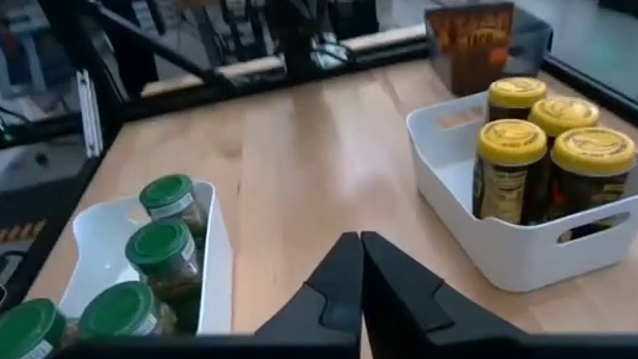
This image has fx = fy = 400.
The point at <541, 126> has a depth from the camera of 33 cm.
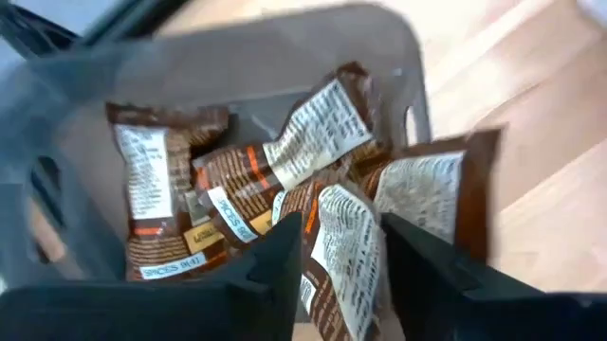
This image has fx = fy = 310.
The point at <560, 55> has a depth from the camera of 18 cm.
